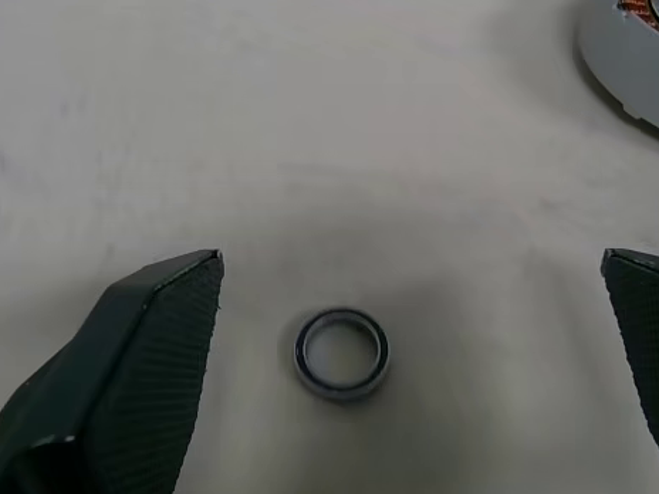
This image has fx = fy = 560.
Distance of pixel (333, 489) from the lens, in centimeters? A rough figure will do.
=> 10cm
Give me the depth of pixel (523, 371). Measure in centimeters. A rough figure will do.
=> 11cm
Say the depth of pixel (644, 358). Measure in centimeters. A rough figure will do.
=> 8cm
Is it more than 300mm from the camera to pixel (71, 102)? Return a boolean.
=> false
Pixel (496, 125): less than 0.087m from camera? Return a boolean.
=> false
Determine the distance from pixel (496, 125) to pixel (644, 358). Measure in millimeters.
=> 90mm
